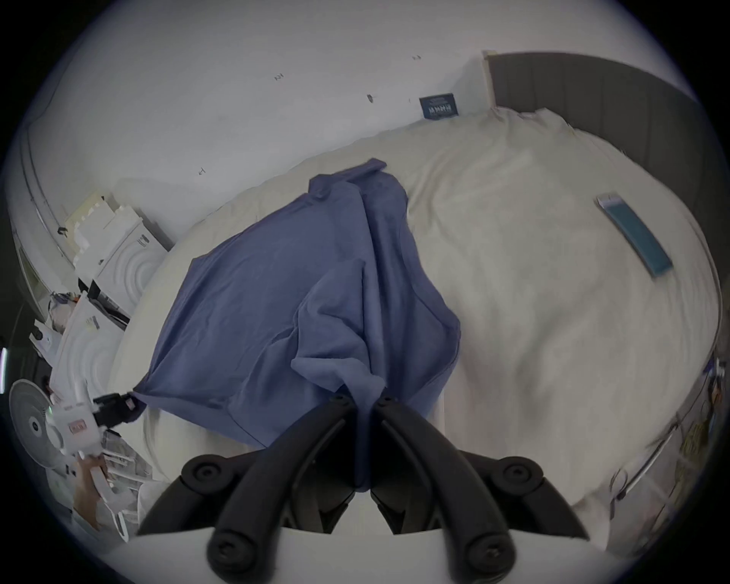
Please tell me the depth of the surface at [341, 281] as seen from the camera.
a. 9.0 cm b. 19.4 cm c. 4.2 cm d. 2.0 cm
b
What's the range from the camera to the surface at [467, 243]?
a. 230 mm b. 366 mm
a
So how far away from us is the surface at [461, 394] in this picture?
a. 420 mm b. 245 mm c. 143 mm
c
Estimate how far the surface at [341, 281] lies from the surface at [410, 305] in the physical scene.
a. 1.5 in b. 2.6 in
b
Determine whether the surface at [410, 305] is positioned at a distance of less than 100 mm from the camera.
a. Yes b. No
b
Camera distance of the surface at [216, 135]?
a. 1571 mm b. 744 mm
b
